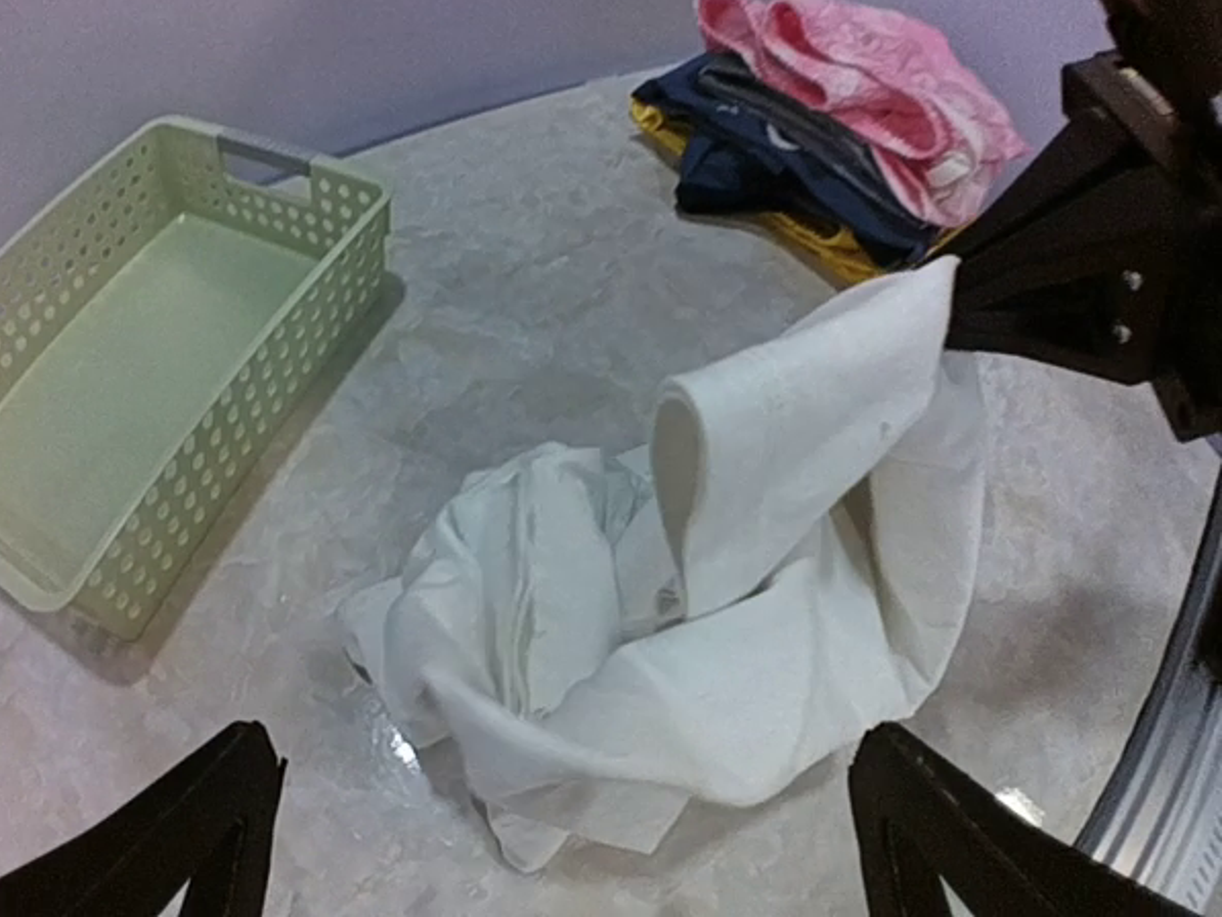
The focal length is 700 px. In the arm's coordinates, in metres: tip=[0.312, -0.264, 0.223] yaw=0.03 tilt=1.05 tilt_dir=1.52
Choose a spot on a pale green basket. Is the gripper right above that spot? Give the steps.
Pale green basket: pixel (119, 365)
Going straight down, the gripper lands at: (493, 818)
Gap right in the picture ≈ -0.253 m
Gap up in the picture ≈ 0.232 m
Picture right, in the arm's axes = (cos(yaw), sin(yaw)) = (cos(0.03), sin(0.03)) = (1.000, 0.030)
Picture up, in the arm's axes = (-sin(yaw), cos(yaw)) = (-0.030, 1.000)
Move = gap right * picture right + gap up * picture up = -0.253 * (1.000, 0.030) + 0.232 * (-0.030, 1.000) = (-0.260, 0.224) m
Target = tip + move = (0.312, -0.264) + (-0.260, 0.224) = (0.052, -0.040) m
Distance to move = sqrt((-0.260)^2 + 0.224^2) = 0.343 m
Lined up (within 0.02 m)? 0.343 >= 0.02, so no
